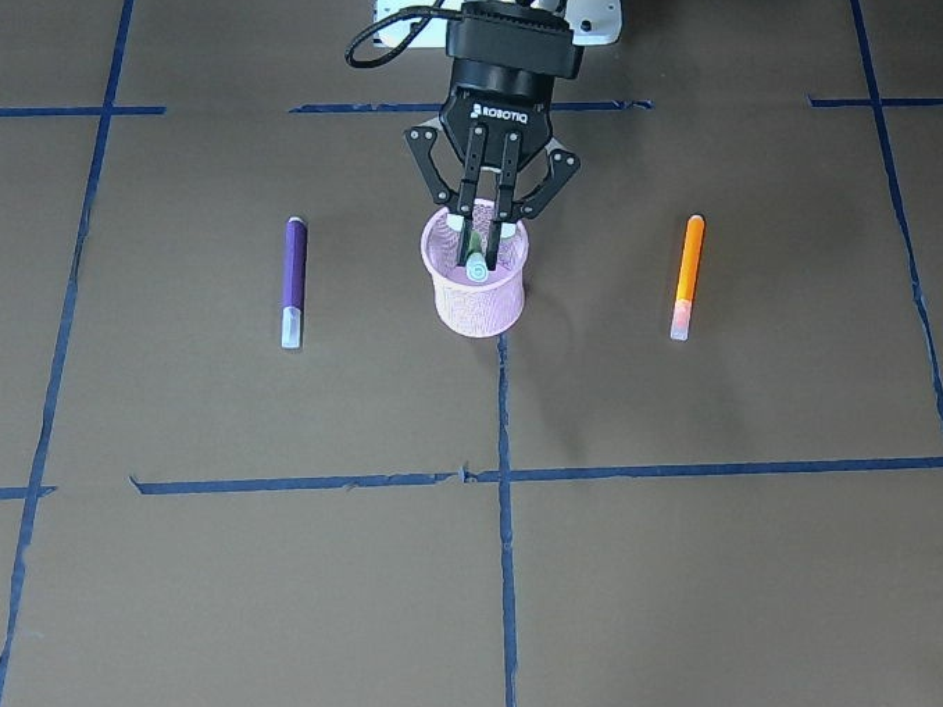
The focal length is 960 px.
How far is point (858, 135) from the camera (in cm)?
100.6
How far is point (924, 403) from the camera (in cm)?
88.3
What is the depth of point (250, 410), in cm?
85.0
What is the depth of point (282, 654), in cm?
76.4
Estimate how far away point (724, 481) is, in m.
0.844
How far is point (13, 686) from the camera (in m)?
0.751
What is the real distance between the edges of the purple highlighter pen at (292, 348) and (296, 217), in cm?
13.2
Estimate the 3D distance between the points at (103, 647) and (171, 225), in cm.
39.2
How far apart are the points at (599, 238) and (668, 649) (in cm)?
39.1
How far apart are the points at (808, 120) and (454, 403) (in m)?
0.486
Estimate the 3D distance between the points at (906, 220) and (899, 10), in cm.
27.6
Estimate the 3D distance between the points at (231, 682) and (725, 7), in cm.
84.3
